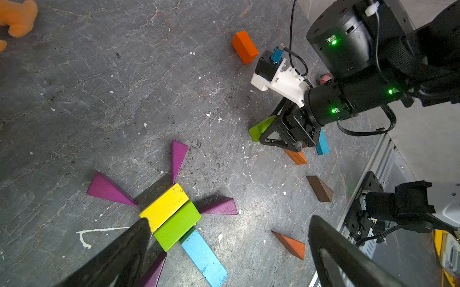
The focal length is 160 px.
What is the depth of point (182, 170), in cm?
26.8
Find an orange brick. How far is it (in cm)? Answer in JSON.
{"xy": [244, 46], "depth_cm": 35.6}
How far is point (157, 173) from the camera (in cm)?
25.2
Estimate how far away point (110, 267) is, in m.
0.07
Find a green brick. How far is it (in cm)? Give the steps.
Location: (176, 224)
Opposite edges: (170, 217), (185, 233)
Size in the image = sqrt((185 - 170)^2 + (233 - 217)^2) = 22 px
True size ≈ 3.0 cm
Distance = focal length * true size / size in the image = 160 * 3.0 / 22 = 21.8 cm
